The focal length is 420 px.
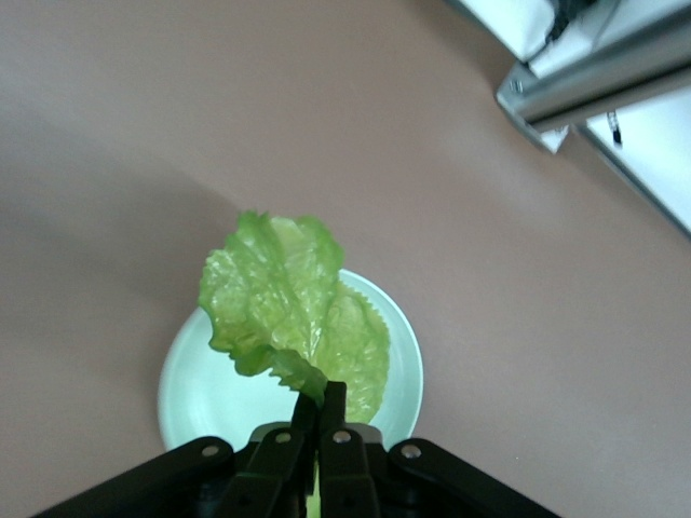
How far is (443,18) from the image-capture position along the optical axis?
0.35 m

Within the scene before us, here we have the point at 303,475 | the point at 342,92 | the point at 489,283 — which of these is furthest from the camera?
the point at 489,283

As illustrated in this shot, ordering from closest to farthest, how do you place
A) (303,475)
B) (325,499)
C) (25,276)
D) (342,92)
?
(325,499), (303,475), (25,276), (342,92)

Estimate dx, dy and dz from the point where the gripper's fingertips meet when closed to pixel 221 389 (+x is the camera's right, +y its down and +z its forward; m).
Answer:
(-0.084, 0.031, 0.146)

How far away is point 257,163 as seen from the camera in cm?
31.8

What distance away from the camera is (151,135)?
296 mm

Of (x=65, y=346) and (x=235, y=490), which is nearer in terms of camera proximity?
(x=235, y=490)

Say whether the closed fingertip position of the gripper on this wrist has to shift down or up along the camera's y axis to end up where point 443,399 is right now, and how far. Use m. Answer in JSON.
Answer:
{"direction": "down", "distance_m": 0.059}

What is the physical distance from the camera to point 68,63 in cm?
27.9

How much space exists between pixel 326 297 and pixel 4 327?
25.5cm

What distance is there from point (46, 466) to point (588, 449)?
47.5 centimetres

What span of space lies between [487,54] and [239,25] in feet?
0.69

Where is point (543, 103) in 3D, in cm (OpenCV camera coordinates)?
(15.6, -12.9, 33.2)

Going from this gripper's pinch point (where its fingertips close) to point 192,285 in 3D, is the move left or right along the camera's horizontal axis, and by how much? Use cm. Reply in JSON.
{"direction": "left", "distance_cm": 10.6}

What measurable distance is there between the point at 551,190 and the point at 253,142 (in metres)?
0.27

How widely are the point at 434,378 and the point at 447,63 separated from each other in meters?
0.27

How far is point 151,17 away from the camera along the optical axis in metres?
0.29

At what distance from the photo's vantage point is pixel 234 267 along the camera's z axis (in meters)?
0.15

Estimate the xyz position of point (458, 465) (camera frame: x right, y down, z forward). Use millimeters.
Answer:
(27, 51, 104)

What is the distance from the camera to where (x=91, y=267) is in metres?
0.29

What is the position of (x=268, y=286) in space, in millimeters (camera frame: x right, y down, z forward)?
(-28, 8, 147)

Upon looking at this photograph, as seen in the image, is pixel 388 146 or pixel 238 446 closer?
pixel 238 446

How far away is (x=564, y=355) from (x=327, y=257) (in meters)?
0.34

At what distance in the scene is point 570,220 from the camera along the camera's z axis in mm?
399

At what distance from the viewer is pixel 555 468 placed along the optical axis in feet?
1.35

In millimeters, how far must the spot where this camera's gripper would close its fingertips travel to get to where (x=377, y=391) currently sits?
25

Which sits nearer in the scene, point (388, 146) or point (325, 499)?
point (325, 499)
